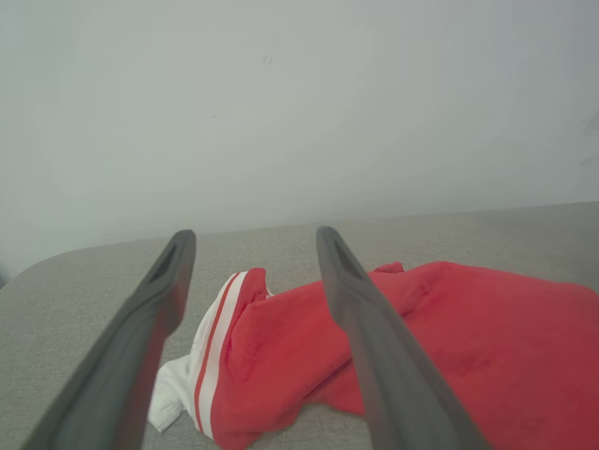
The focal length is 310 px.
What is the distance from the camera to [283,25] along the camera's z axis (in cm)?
51.3

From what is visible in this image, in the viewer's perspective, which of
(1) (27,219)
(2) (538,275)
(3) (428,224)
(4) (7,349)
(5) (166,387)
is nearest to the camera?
(5) (166,387)

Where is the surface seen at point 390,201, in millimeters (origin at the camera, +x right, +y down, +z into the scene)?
(201, -53, 704)

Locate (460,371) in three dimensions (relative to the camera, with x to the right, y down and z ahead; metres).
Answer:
(0.115, 0.105, 0.230)

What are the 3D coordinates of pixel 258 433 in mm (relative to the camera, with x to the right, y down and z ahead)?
(-28, 140, 205)

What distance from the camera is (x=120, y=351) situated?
0.203 ft

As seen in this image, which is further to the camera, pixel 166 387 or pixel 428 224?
pixel 428 224

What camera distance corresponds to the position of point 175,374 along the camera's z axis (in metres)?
0.229

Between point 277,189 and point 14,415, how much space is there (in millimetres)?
518

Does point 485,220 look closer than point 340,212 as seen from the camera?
Yes

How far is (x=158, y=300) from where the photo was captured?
74 mm

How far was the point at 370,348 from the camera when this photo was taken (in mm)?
67

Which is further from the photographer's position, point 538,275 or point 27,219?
point 27,219

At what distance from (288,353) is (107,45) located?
56.7cm

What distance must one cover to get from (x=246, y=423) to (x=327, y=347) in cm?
7.6

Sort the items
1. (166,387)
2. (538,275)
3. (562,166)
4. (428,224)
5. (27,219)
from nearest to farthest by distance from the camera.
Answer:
(166,387)
(538,275)
(428,224)
(27,219)
(562,166)

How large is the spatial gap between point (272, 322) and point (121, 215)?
514 mm

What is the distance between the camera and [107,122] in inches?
20.80

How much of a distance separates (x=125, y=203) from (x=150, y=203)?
0.172 ft

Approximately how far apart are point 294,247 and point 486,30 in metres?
0.551

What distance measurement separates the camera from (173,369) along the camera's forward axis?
232 mm

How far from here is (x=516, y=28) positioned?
583 mm

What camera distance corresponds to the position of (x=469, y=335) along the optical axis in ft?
0.800
